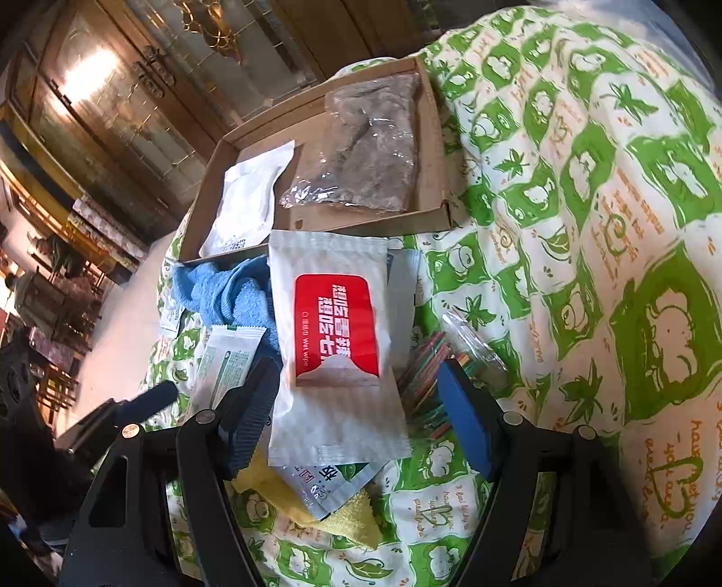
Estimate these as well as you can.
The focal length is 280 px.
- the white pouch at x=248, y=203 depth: 270 mm
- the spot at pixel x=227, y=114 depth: 960 mm
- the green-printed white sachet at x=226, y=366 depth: 166 mm
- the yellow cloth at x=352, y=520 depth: 113 mm
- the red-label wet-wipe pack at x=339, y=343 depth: 136 mm
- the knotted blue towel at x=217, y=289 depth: 199 mm
